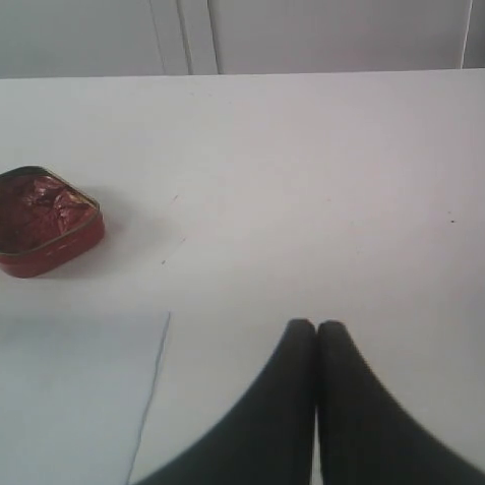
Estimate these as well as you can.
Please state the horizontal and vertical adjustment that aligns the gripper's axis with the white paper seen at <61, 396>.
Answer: Aligning the claw with the white paper seen at <61, 396> in the gripper's own frame takes 146 mm to the left and 126 mm down.
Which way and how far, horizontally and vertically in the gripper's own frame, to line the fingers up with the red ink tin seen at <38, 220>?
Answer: The sideways and vertical offset from the gripper's axis to the red ink tin seen at <38, 220> is 221 mm to the left and 69 mm down.
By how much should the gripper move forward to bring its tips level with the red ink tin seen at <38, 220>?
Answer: The red ink tin seen at <38, 220>: 288 mm.
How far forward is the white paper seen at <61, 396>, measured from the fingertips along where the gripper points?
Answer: Approximately 143 mm.
